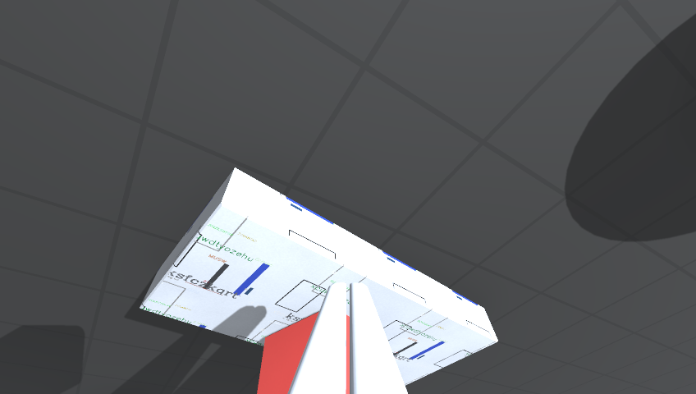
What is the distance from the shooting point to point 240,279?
14.1 centimetres

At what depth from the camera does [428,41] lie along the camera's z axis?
106 mm

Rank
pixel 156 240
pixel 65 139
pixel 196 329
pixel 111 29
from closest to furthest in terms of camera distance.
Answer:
pixel 111 29 < pixel 65 139 < pixel 156 240 < pixel 196 329

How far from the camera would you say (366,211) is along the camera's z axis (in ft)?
0.500

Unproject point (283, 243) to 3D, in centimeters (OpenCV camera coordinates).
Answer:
(-2.6, 1.9, 12.8)

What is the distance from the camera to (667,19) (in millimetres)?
106

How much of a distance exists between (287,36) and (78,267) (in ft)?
0.533

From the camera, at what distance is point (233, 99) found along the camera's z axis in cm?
11.4

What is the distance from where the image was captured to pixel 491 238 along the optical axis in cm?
17.0

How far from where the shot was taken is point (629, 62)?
114 millimetres

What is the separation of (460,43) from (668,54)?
77 mm

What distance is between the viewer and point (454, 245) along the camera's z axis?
17.2 cm

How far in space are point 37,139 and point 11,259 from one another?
0.276 ft

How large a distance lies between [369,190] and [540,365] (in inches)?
10.21

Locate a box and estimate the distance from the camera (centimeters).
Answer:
(289, 272), 14.0 centimeters

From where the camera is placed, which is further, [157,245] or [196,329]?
[196,329]

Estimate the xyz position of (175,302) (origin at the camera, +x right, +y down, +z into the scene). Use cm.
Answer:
(-8.1, 5.0, 15.0)
